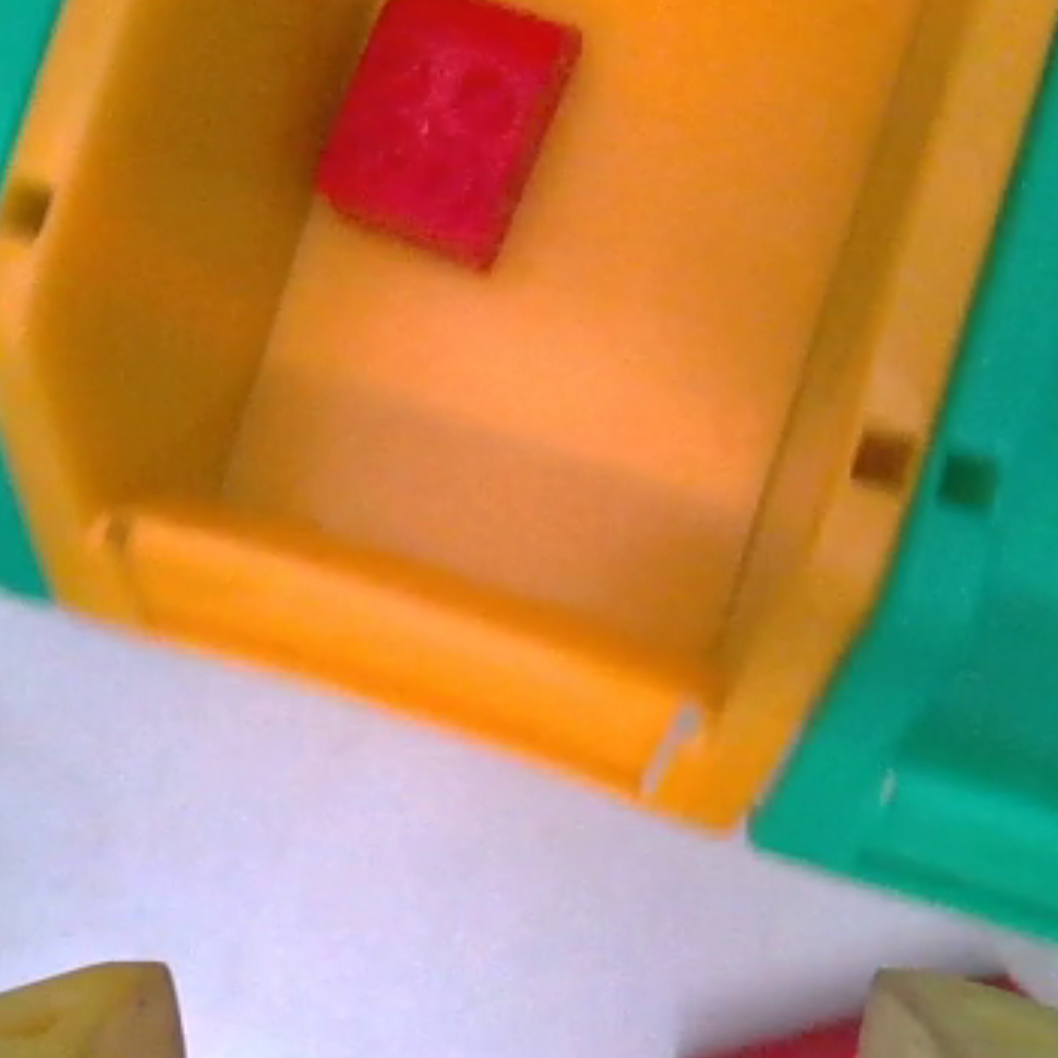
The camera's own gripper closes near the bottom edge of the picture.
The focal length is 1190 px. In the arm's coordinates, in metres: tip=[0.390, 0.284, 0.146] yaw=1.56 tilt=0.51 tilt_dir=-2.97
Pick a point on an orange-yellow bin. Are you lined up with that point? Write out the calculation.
Orange-yellow bin: at (568, 501)
Going straight down, the gripper lands at: (590, 802)
Error right in the image: about -0.005 m
Error up in the image: about 0.056 m
Image right, in the arm's axes = (cos(yaw), sin(yaw)) = (cos(1.56), sin(1.56)) = (0.011, 1.000)
Image up, in the arm's axes = (-sin(yaw), cos(yaw)) = (-1.000, 0.011)
Move = error right * image right + error up * image up = -0.005 * (0.011, 1.000) + 0.056 * (-1.000, 0.011) = (-0.056, -0.004) m
New position = tip + move = (0.390, 0.284) + (-0.056, -0.004) = (0.334, 0.280) m
Distance to move = sqrt((-0.056)^2 + (-0.004)^2) = 0.056 m
Lined up (within 0.02 m)? 0.056 >= 0.02, so no
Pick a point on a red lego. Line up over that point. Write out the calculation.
Red lego: at (462, 73)
Going straight down, the gripper lands at: (590, 802)
Error right in the image: about -0.021 m
Error up in the image: about 0.128 m
Image right, in the arm's axes = (cos(yaw), sin(yaw)) = (cos(1.56), sin(1.56)) = (0.011, 1.000)
Image up, in the arm's axes = (-sin(yaw), cos(yaw)) = (-1.000, 0.011)
Move = error right * image right + error up * image up = -0.021 * (0.011, 1.000) + 0.128 * (-1.000, 0.011) = (-0.128, -0.020) m
New position = tip + move = (0.390, 0.284) + (-0.128, -0.020) = (0.262, 0.264) m
Distance to move = sqrt((-0.128)^2 + (-0.020)^2) = 0.130 m
Lined up already (within 0.02 m)? 0.130 >= 0.02, so no
